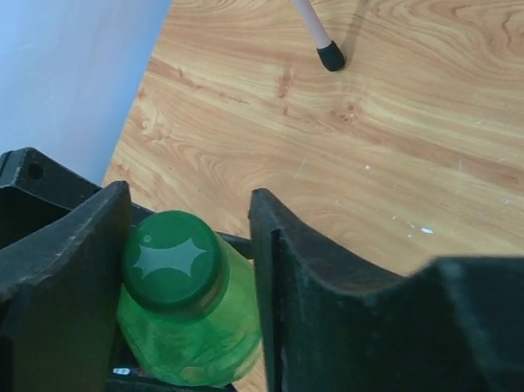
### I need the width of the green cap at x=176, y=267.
Roughly 27 mm

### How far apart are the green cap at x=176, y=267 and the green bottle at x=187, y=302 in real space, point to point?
Roughly 9 mm

